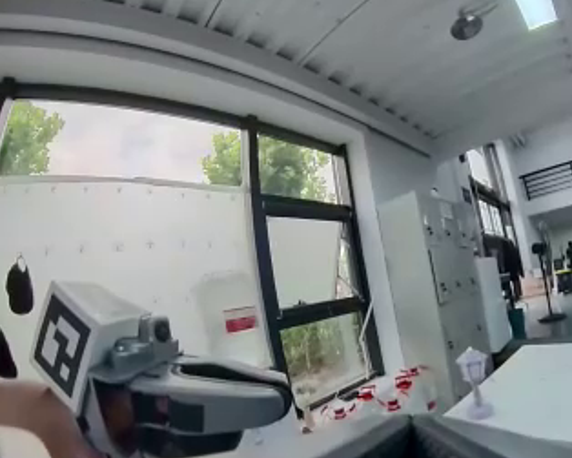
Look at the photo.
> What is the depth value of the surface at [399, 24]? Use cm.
It's roughly 166.1 cm from the lens.
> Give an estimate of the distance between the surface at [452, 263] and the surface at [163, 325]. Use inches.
About 85.9 in apart.
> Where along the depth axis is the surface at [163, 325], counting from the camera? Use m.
Roughly 0.238 m.
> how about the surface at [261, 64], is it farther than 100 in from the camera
nope
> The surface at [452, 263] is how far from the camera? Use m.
Its depth is about 1.896 m.
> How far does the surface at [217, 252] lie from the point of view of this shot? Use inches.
I'd say 75.6 in.
